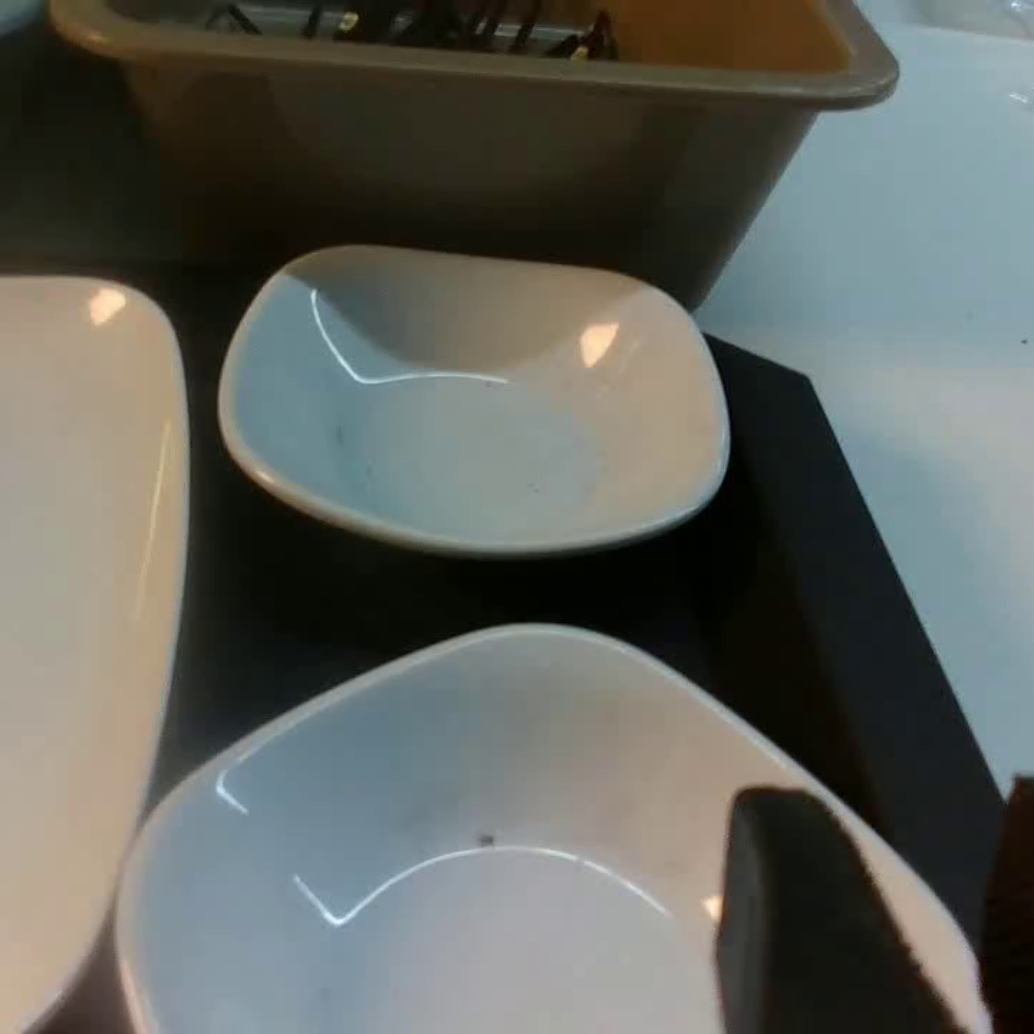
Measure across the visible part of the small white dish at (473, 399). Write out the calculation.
Real size ≈ 12.5 cm
Edge pixels: (222, 380), (727, 433)
Size in the image = √((727 - 222)² + (433 - 380)²) = 508 px
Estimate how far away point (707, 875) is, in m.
0.24
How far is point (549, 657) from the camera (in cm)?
25.7
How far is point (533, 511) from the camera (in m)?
0.33
